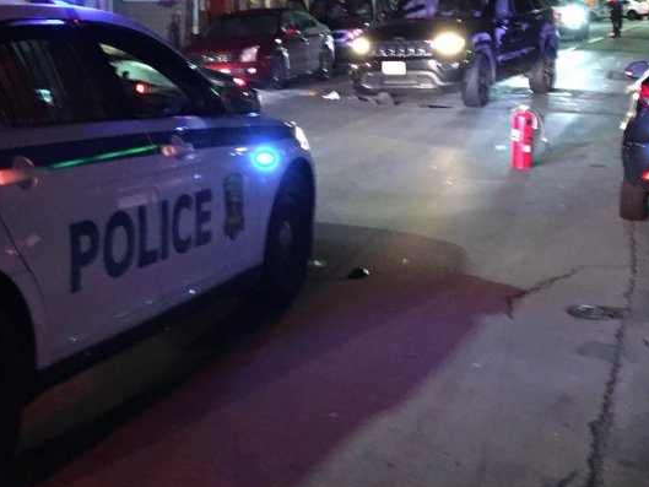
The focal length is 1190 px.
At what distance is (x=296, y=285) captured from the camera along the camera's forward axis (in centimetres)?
711

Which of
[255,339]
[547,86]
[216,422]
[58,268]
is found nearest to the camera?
[58,268]

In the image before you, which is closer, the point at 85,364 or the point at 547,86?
the point at 85,364

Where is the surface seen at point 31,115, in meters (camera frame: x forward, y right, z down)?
(4.61, -1.12, -0.49)

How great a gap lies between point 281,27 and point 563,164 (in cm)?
965

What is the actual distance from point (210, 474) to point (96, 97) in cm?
161

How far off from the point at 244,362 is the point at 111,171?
1612 mm

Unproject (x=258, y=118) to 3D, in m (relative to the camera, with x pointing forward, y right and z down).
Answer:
(6.53, -0.36, -0.69)

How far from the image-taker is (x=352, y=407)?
551 cm

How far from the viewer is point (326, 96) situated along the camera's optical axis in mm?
19435

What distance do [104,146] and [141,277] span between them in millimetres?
631

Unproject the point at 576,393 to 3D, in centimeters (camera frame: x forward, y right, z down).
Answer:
(571, 120, 71)

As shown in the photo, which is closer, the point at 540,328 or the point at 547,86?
the point at 540,328

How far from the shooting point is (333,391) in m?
5.70

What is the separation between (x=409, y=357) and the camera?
619cm

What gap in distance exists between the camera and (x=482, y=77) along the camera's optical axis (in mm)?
17415

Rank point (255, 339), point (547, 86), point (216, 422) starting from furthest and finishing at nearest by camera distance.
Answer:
point (547, 86) > point (255, 339) > point (216, 422)

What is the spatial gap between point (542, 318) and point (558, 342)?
45 cm

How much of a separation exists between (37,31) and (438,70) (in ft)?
41.0

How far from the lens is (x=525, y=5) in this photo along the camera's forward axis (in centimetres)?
1906

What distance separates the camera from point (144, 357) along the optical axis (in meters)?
6.22

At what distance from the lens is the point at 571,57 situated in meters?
30.4
